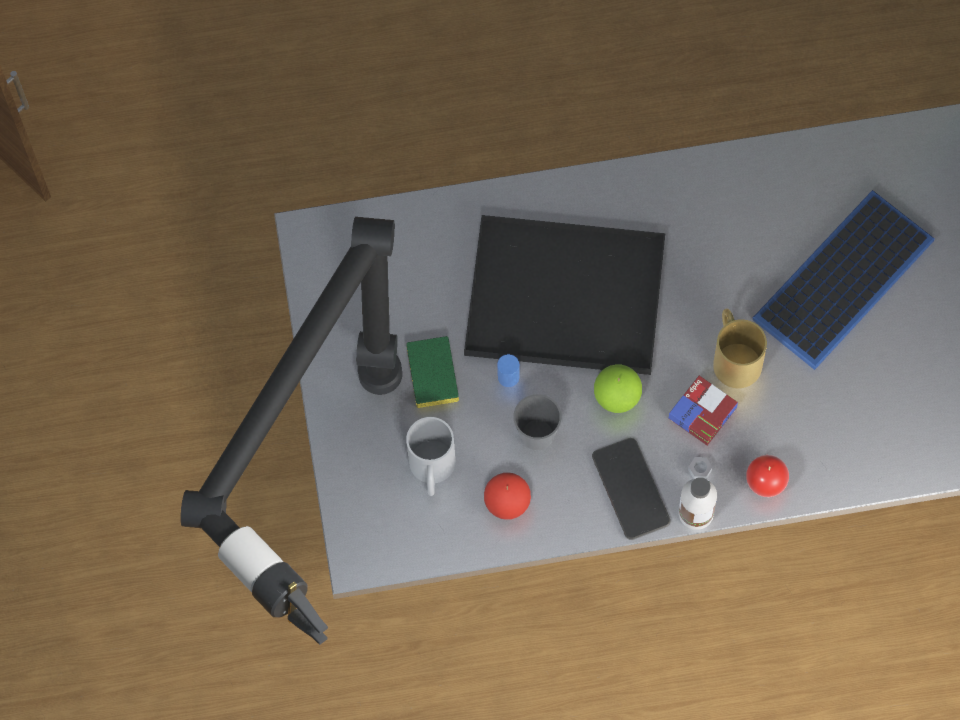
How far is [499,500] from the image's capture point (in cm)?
429.6

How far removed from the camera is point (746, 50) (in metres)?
5.362

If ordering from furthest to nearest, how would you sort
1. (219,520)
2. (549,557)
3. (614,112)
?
(614,112), (549,557), (219,520)

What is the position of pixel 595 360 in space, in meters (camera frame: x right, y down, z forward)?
(0.184, 0.001, 4.442)

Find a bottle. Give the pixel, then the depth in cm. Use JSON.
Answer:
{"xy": [697, 503], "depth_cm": 424.6}

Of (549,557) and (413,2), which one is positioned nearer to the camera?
(549,557)

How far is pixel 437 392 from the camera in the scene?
4.404 meters

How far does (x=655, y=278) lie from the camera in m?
4.492

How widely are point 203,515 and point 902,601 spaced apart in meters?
1.495

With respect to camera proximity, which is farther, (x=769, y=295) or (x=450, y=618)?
(x=450, y=618)

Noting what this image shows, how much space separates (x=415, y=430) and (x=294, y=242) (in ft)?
1.366

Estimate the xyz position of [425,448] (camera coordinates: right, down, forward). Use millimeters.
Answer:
(-86, 140, 4392)

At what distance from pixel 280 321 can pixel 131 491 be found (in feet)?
1.387

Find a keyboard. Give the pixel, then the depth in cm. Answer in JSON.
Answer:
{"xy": [843, 279], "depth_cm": 447.0}

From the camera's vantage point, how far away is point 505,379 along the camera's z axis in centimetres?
440.1

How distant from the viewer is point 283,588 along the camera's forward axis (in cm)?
394.6

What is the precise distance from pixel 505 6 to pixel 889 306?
1268mm

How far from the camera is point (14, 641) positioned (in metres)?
4.959

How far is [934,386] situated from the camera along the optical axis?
14.496ft
